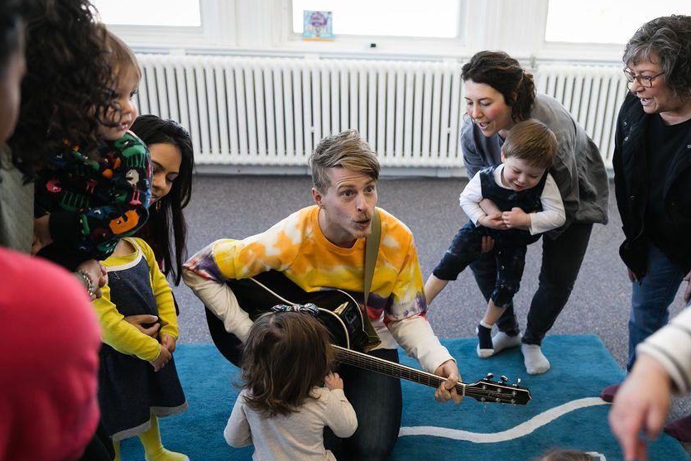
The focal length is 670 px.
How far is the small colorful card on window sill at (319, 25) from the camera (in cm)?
469.1
